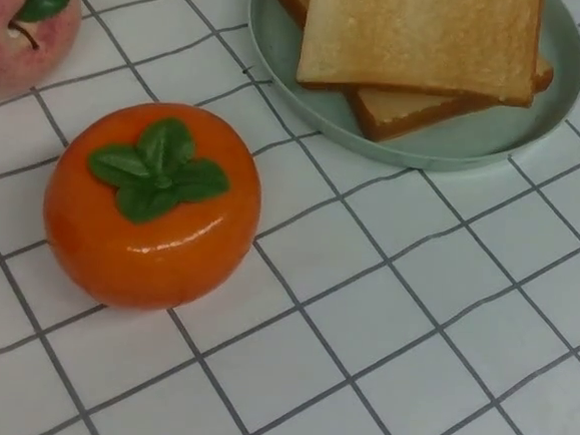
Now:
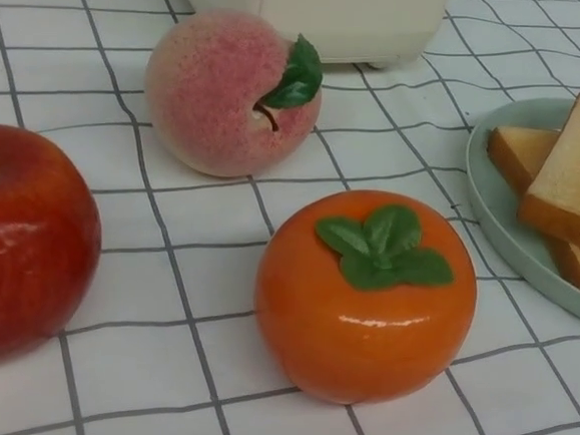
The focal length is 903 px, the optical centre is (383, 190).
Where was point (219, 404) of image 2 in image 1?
[43, 334]
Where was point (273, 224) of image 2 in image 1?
[64, 134]
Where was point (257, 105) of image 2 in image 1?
[12, 24]
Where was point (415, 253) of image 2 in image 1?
[190, 166]
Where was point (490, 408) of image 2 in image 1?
[298, 271]
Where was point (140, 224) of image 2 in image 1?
out of view
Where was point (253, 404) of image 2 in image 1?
[77, 325]
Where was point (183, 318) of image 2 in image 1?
out of view
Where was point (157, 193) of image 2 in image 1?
out of view
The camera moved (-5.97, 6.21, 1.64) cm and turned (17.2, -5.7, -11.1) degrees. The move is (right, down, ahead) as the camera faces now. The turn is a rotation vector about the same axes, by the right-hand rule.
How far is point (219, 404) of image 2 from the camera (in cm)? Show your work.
Same point in image 1: (43, 334)
Lens distortion: small
With the camera's turn undone = (43, 334) rotated by (-17.2, 5.7, 11.1) degrees = (69, 556)
Parallax in y = 556 − 404 = 152 px
Pixels from centre = 556 − 190 = 366 px
Depth = (focal length × move down − pixels from centre × move ahead) ÷ parallax = (903 × 6.21 − 366 × 1.64) ÷ 152 = (5607.63 − 600.24) ÷ 152 = 5007.39 ÷ 152 = 32.9 cm
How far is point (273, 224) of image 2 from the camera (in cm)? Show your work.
Same point in image 1: (64, 134)
Lens distortion: small
With the camera's turn undone = (64, 134) rotated by (-17.2, 5.7, 11.1) degrees = (148, 353)
Parallax in y = 353 − 224 = 129 px
Pixels from centre = 353 − 190 = 163 px
Depth = (focal length × move down − pixels from centre × move ahead) ÷ parallax = (903 × 6.21 − 163 × 1.64) ÷ 129 = (5607.63 − 267.32) ÷ 129 = 5340.31 ÷ 129 = 41.4 cm
